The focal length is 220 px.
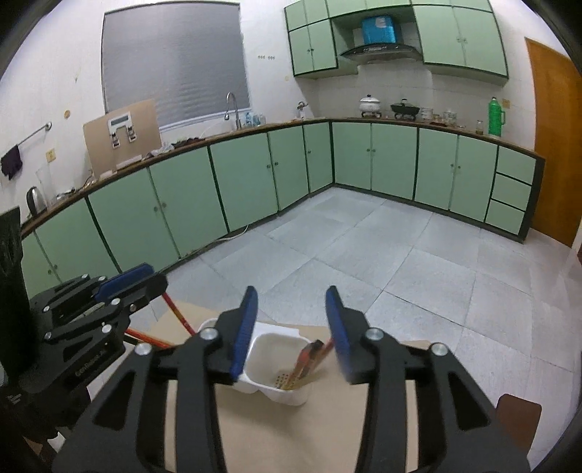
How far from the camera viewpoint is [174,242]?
138.3 centimetres

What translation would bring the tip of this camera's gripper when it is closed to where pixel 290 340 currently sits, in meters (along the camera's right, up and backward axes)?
(-0.003, -0.087, -0.121)

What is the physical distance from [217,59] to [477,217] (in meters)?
2.757

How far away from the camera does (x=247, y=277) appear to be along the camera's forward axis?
131.2 centimetres

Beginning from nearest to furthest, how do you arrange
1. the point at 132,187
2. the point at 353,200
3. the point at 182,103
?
1. the point at 132,187
2. the point at 182,103
3. the point at 353,200

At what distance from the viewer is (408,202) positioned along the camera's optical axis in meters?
1.908

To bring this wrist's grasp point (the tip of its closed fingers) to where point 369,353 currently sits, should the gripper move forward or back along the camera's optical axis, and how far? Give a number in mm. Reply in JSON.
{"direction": "back", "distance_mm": 57}

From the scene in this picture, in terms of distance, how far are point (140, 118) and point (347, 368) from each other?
1.699 metres

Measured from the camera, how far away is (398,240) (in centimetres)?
144.9

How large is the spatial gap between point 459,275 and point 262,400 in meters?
1.325

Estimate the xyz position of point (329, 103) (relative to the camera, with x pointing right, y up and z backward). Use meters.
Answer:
(0.486, 1.745, -2.479)

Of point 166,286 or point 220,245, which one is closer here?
point 166,286

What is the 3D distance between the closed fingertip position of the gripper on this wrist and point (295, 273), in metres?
1.177

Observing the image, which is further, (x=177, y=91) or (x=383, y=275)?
(x=177, y=91)

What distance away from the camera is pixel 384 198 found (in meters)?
2.067

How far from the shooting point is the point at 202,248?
5.140 feet

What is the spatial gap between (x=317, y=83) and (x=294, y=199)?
5.774 feet

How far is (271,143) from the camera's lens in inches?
65.68

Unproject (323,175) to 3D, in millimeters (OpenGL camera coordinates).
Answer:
(332, 665, -2280)

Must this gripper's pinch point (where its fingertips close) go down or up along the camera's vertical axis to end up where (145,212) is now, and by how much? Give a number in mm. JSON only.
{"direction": "up", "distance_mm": 198}

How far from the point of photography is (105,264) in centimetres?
103.9

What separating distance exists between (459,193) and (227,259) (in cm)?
193.7

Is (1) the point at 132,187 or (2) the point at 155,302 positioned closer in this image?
(1) the point at 132,187

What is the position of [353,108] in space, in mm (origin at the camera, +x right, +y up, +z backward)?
(742, 1578, -2300)

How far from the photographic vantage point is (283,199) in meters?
1.956

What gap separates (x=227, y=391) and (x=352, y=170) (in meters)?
2.274

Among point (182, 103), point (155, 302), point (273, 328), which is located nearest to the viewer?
point (273, 328)
